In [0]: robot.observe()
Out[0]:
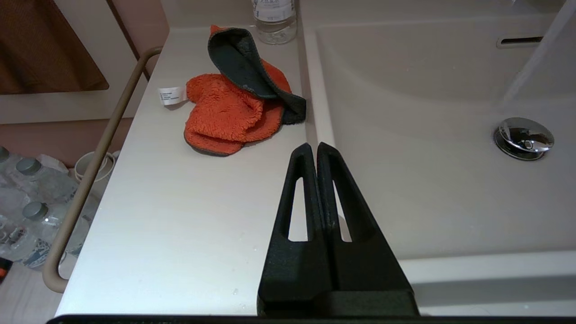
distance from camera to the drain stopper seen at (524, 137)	40.3 cm
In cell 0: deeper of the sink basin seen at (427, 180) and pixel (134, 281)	the sink basin seen at (427, 180)
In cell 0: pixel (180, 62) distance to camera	44.7 cm
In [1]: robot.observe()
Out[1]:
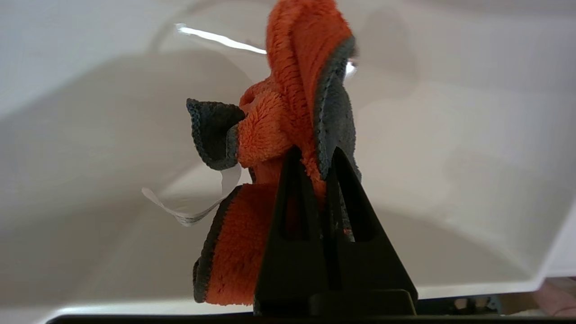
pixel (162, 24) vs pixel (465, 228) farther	pixel (465, 228)
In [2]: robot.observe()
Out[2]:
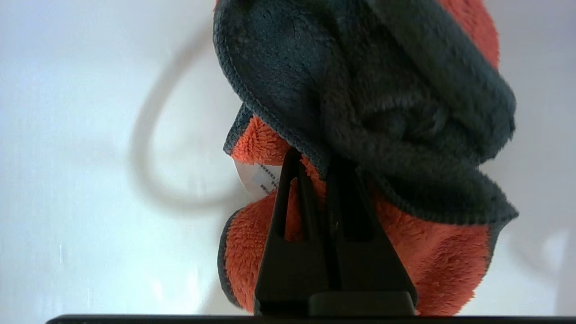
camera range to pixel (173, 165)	18.5 cm
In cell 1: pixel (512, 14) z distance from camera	33.8 cm
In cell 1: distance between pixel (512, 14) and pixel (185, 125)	39.1 cm
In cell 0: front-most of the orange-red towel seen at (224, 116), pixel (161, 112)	the orange-red towel seen at (224, 116)
